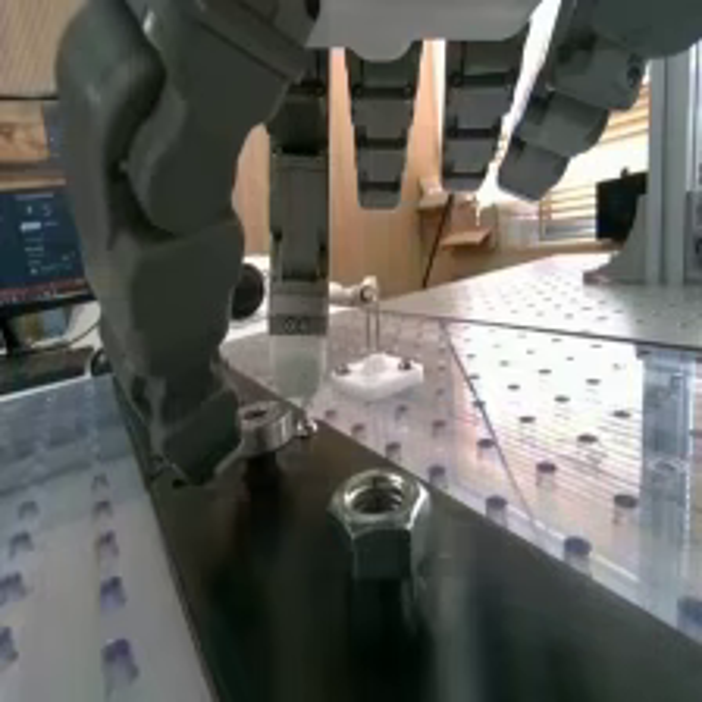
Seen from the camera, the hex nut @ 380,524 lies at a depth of 8 cm.
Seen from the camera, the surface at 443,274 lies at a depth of 337 cm.
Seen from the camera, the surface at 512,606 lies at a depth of 9 cm.
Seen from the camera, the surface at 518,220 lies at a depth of 284 cm.
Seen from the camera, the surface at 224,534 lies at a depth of 12 cm.
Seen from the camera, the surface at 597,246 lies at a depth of 240 cm.
